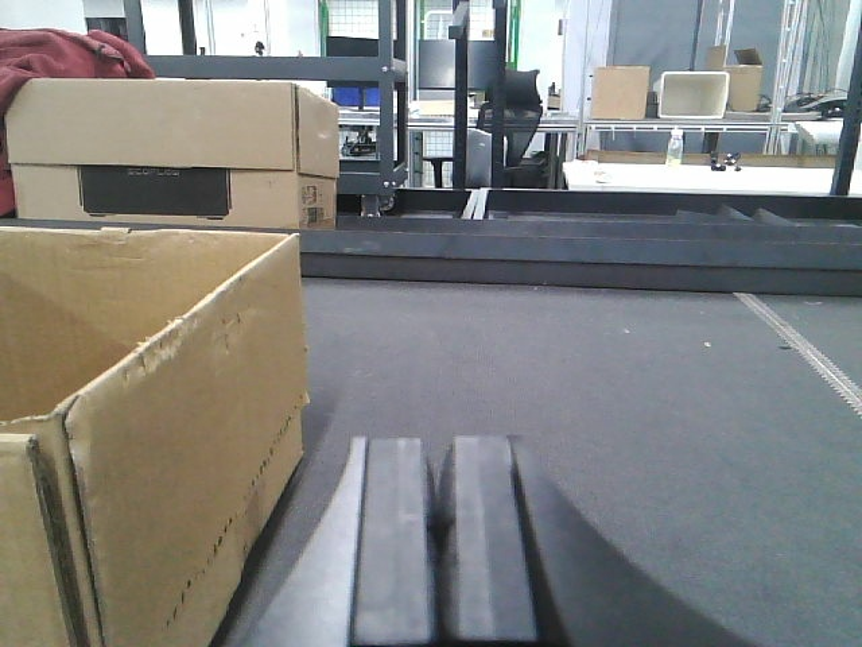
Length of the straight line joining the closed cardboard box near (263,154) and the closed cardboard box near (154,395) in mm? Just about 789 mm.
